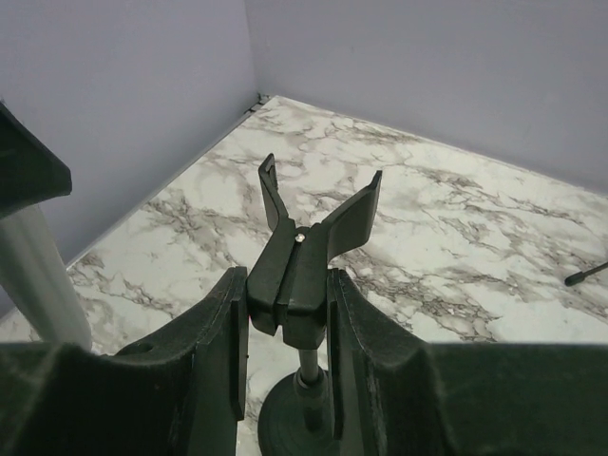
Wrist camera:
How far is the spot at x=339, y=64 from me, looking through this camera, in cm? approx. 66.4 cm
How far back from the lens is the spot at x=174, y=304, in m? approx. 0.461 m
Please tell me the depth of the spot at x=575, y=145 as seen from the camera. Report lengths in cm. approx. 55.1 cm
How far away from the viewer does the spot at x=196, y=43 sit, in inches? approx. 24.0 in
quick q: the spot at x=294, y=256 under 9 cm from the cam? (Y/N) N
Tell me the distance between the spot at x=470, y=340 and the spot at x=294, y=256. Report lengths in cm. approx. 35.6 cm
